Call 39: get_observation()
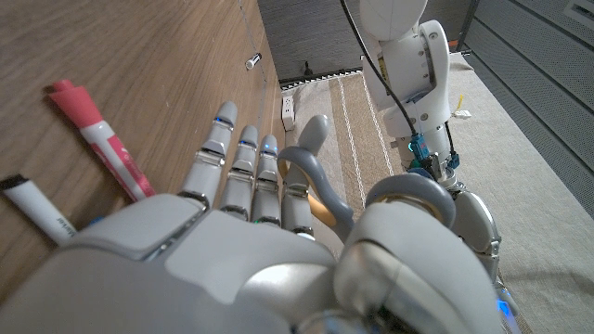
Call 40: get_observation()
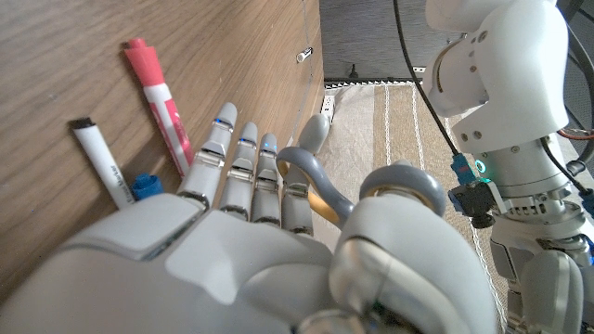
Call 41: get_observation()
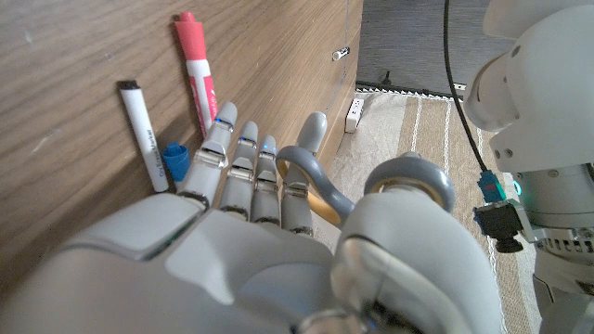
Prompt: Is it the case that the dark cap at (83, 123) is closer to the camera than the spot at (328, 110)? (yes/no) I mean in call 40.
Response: yes

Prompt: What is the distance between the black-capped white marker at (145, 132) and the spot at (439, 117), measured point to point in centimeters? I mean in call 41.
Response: approx. 99.1 centimetres

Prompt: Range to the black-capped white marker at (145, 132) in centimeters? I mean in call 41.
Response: approx. 14.3 centimetres

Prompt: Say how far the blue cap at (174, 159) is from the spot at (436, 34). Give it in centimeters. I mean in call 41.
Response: approx. 211.6 centimetres

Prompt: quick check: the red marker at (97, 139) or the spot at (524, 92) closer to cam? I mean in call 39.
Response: the red marker at (97, 139)

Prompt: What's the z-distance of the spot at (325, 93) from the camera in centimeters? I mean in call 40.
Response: approx. 101.3 centimetres

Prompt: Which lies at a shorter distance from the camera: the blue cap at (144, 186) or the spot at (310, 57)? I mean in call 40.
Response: the blue cap at (144, 186)

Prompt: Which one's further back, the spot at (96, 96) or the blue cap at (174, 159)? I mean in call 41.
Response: the blue cap at (174, 159)

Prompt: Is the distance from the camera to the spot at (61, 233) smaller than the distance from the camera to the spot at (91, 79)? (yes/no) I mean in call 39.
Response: yes

